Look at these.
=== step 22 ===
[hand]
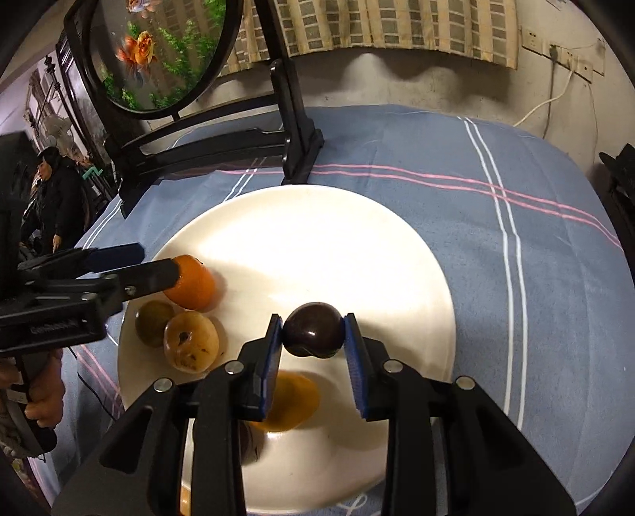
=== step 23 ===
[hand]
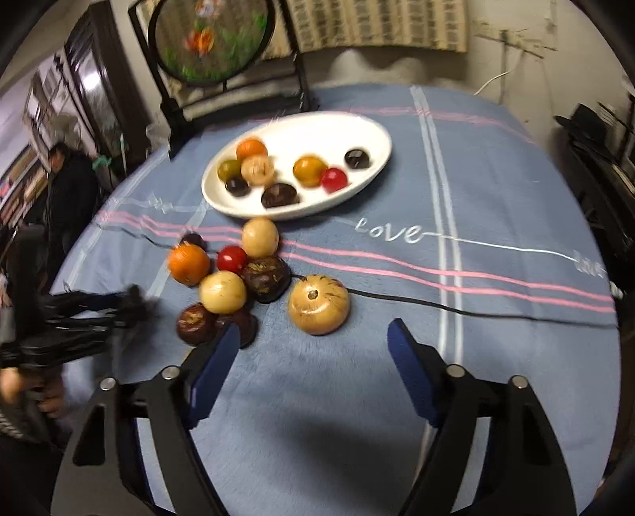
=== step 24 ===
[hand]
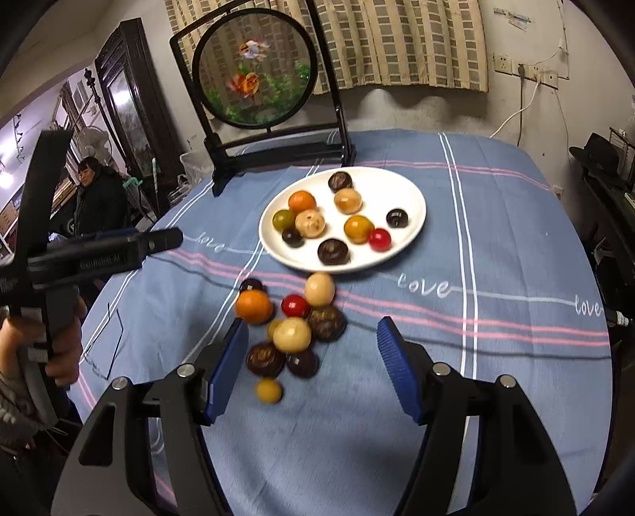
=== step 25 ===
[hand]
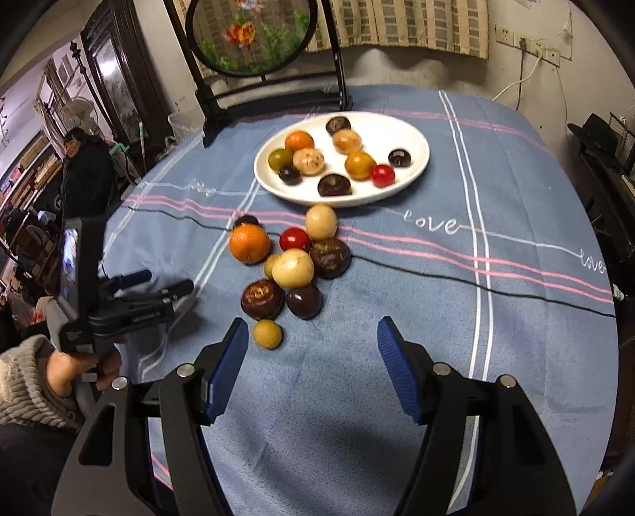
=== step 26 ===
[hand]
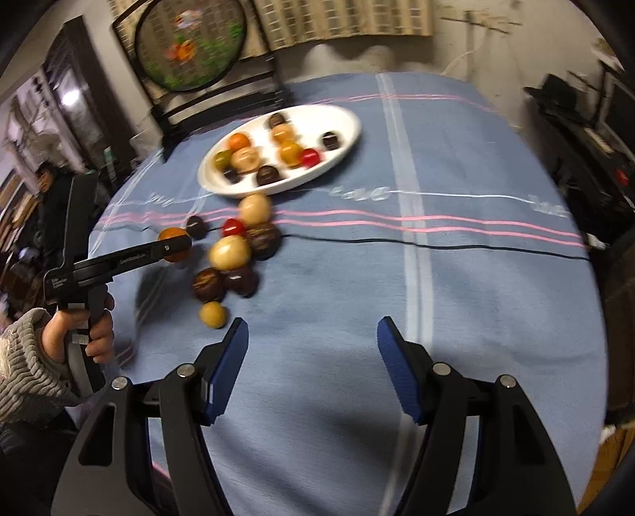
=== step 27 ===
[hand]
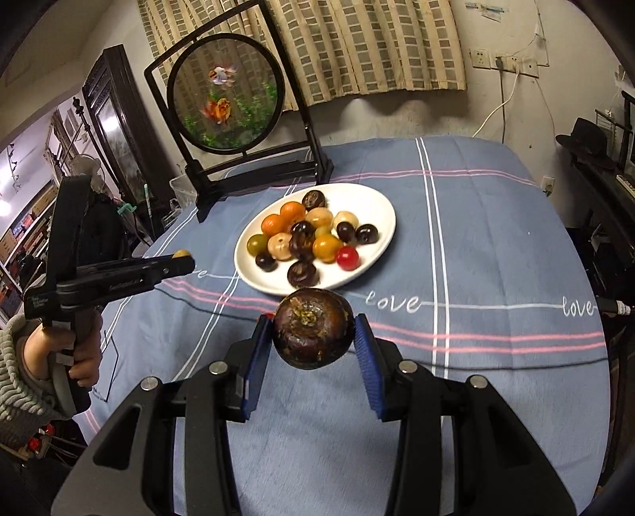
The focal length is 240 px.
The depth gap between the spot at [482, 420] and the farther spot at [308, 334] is 64 mm.
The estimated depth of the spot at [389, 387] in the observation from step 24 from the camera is 202 mm.
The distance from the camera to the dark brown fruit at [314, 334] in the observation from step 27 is 109 mm.
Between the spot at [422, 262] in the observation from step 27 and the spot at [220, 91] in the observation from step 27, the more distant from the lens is the spot at [220, 91] in the observation from step 27.
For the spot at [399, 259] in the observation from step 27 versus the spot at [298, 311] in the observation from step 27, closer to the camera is the spot at [298, 311] in the observation from step 27.
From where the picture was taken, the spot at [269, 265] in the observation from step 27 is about 357 mm away.
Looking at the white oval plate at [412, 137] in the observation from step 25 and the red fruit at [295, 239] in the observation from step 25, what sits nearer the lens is the red fruit.
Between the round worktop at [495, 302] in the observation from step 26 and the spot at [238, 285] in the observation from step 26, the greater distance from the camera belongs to the spot at [238, 285] in the observation from step 26.
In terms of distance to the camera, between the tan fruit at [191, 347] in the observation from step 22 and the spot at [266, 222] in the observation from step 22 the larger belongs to the spot at [266, 222] in the observation from step 22.
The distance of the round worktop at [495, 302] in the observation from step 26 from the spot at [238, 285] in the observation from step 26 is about 237 mm.
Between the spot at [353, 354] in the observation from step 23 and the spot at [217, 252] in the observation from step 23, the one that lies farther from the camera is the spot at [217, 252] in the observation from step 23.
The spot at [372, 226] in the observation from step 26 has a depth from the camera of 242 mm.
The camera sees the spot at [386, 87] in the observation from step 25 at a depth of 503 mm.
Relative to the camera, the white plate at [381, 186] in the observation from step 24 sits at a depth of 401 mm.
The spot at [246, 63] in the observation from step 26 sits 855 mm from the camera.
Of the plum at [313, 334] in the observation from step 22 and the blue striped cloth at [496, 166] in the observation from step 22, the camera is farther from the blue striped cloth.
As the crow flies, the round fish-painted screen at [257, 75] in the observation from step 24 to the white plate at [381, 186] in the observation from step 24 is 357 mm.
